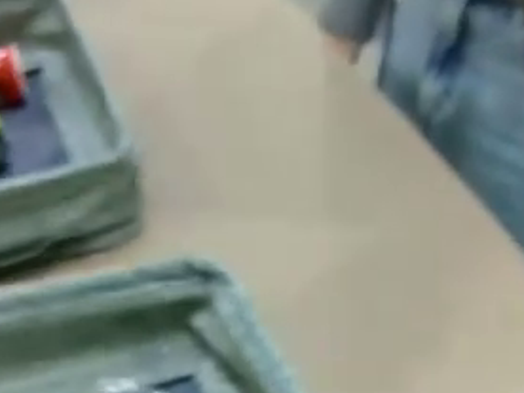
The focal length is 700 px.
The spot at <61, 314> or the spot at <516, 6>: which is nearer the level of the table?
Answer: The spot at <61, 314>
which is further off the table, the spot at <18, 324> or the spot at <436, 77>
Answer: The spot at <18, 324>
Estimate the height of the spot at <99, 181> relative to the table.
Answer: About 6.0 cm
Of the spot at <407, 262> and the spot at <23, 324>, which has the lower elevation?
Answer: The spot at <407, 262>
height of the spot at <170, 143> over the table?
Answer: About 0.0 cm
